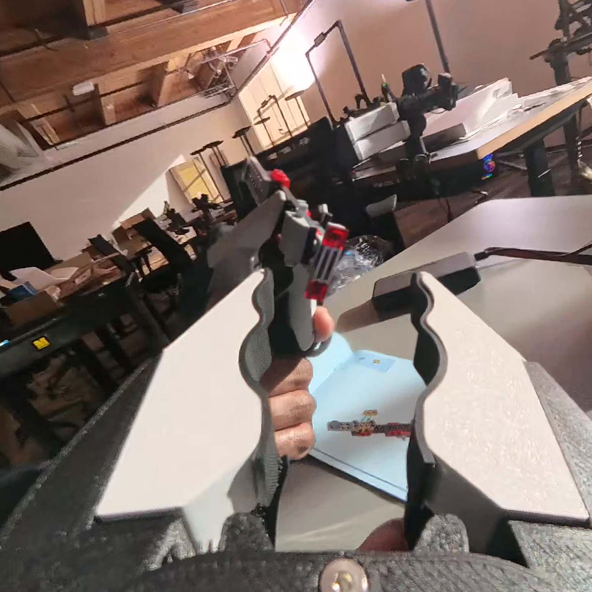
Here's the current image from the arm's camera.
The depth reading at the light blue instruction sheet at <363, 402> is 0.338 m.
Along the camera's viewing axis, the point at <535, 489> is 0.060 m out.
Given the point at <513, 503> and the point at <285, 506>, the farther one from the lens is the point at <285, 506>.
